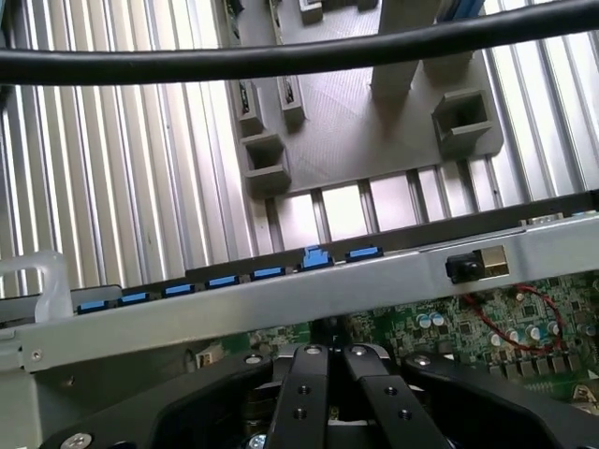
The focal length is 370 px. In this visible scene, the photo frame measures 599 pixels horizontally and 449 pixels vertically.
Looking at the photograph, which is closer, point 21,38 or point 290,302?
point 290,302

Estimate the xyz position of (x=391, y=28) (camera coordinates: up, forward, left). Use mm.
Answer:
(113, 206, -52)

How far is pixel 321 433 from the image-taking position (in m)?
0.071

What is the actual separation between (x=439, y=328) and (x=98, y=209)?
301mm

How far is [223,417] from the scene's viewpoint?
3.88 inches

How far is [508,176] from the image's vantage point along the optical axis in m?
0.287

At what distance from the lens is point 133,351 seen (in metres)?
0.137

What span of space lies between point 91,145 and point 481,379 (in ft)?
1.172

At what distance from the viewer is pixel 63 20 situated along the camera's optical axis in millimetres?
350

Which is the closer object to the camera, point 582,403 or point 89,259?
point 582,403

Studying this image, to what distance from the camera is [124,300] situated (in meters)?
0.155

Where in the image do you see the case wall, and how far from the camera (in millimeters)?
(282,299), 130 millimeters

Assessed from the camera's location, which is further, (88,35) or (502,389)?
(88,35)

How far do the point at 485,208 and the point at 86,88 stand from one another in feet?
1.201

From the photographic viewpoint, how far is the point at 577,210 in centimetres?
26.0

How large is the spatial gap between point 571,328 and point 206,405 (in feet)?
0.878

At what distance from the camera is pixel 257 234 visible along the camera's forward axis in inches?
12.09

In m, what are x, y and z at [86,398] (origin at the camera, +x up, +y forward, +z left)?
(-0.078, 0.168, 0.098)
